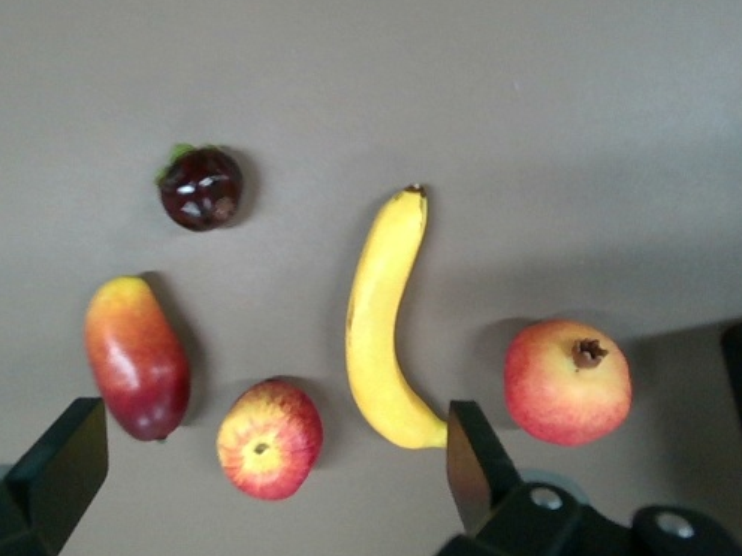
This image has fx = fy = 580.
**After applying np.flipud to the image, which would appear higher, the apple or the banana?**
the apple

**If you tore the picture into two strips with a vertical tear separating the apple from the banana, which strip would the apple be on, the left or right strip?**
left

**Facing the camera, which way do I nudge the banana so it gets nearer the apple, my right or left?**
right

